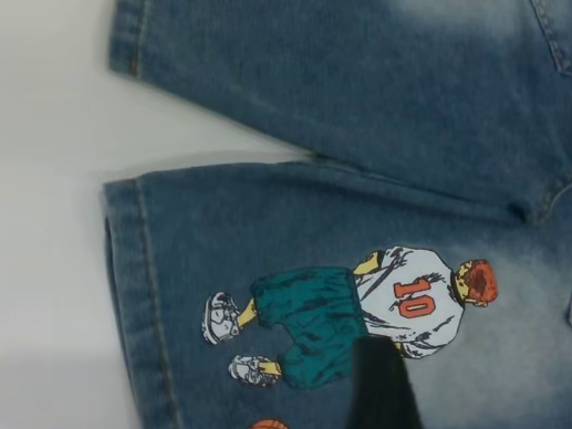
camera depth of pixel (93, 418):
314 mm
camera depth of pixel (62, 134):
349 mm
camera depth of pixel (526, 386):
373 mm
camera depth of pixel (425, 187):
381 mm
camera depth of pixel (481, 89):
415 mm
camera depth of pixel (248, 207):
352 mm
